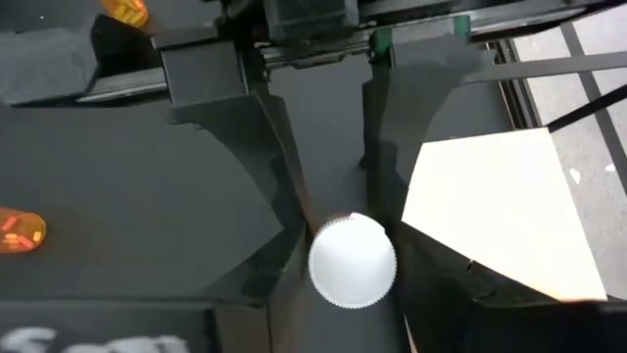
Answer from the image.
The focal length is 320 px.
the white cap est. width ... 0.026 metres.
